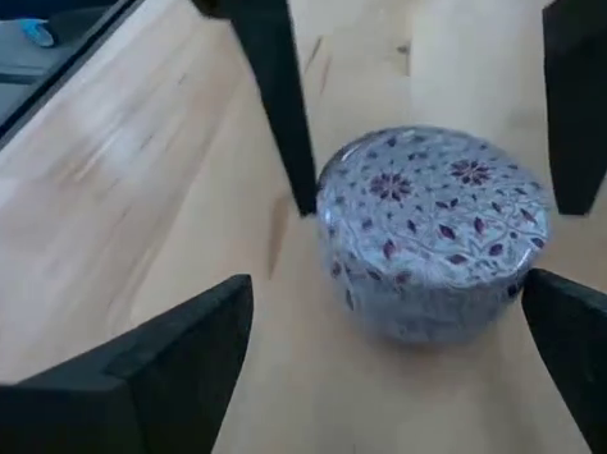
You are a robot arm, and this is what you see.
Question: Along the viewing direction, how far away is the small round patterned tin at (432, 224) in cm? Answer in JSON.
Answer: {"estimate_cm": 9.9}

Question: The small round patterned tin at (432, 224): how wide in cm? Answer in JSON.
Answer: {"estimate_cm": 5.3}

